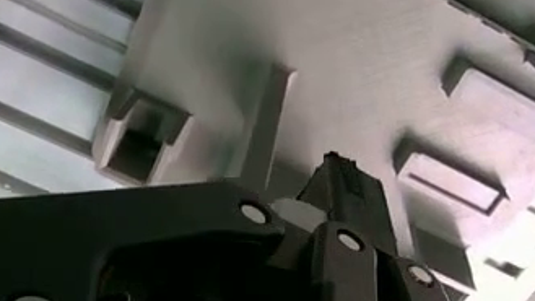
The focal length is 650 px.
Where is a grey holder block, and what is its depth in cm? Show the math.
Pixel: (140, 132)
Edge pixels: (121, 176), (157, 99)
Span in the image = √((157 − 121)² + (176 − 99)²) = 85 px
Physical span ≈ 4.2 cm
Distance from the camera = focal length × physical span / span in the image = 650 × 4.2 / 85 = 32.1 cm
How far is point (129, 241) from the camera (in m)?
0.10
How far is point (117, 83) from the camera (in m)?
0.32
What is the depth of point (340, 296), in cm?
10.1
